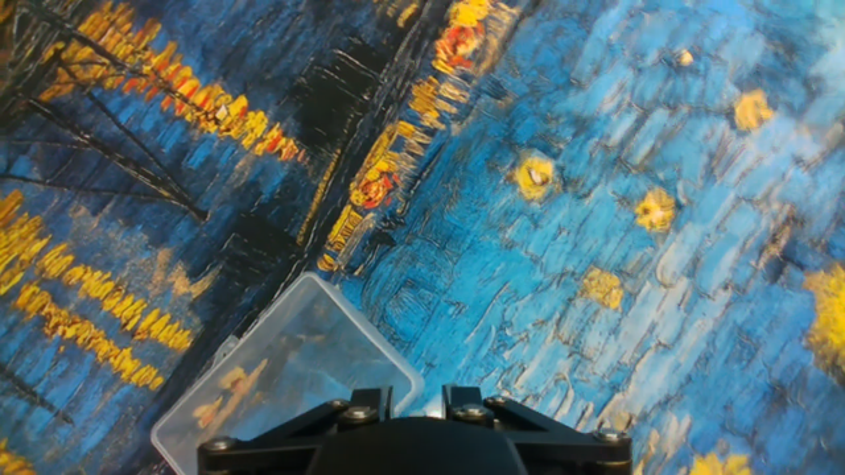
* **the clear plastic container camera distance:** 0.346 m
